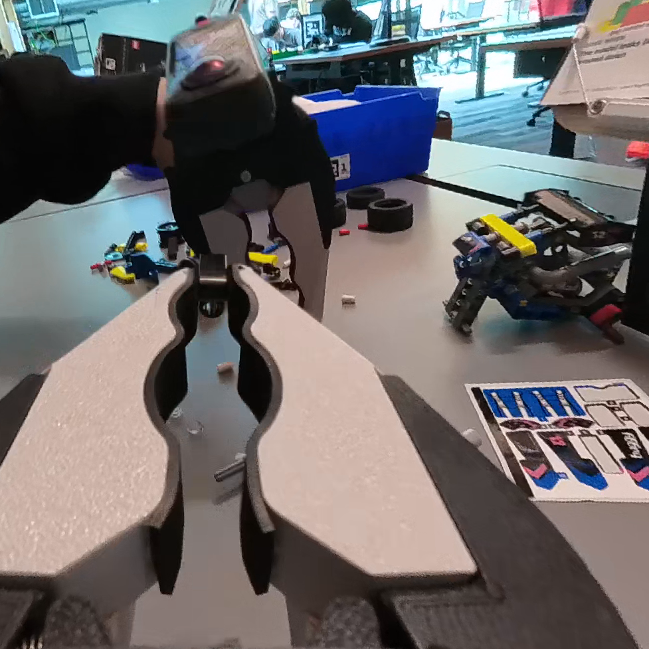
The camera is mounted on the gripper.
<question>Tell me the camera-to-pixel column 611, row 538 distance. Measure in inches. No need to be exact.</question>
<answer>9 inches</answer>
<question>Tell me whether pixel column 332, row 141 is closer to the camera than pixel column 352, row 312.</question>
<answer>no</answer>
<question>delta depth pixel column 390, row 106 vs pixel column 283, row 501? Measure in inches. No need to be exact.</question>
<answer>24 inches</answer>
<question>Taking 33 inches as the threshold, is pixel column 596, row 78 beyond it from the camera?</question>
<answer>no</answer>
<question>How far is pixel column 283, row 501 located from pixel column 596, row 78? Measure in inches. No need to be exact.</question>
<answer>19 inches</answer>
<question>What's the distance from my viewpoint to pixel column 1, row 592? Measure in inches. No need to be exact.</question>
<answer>2 inches</answer>
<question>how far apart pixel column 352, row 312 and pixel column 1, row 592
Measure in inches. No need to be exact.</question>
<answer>14 inches</answer>
